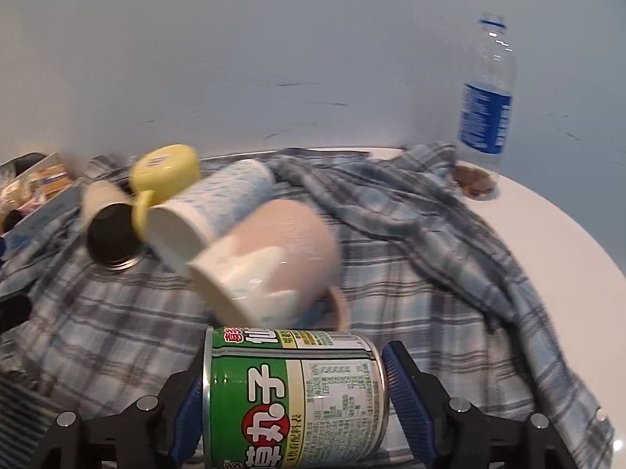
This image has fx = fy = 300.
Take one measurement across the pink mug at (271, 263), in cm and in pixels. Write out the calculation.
True size ~ 10.6 cm
Endpoints: (190, 261), (339, 265)
Apparent size = sqrt((339 - 190)**2 + (265 - 261)**2) = 149 px
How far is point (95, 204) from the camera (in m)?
0.27
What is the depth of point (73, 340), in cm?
24.4
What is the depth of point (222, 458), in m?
0.09
